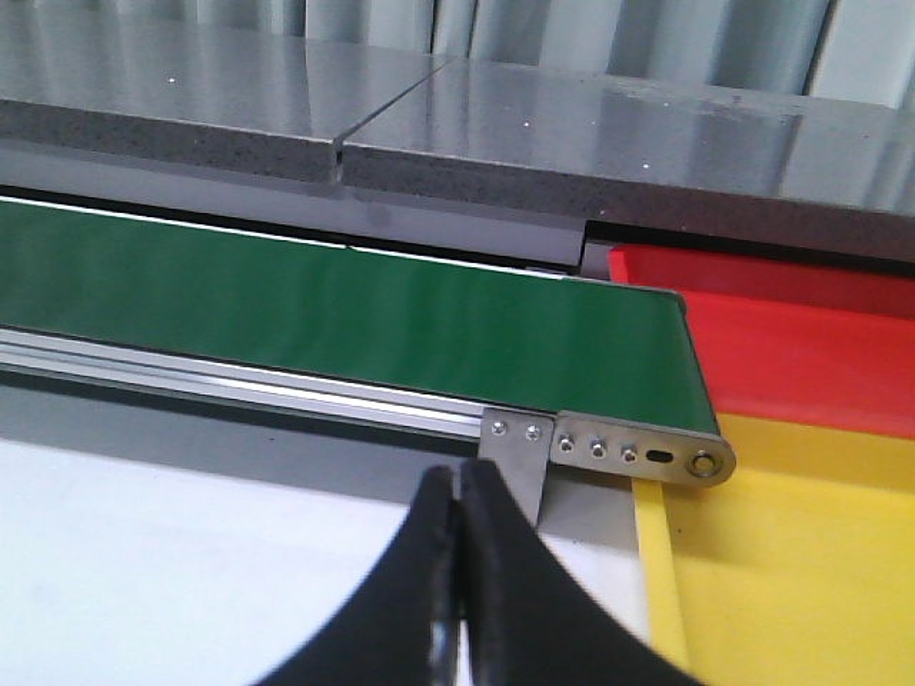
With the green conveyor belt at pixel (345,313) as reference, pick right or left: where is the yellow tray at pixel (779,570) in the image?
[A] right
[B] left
A
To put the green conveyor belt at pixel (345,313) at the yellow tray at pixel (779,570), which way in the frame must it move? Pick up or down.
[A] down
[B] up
A
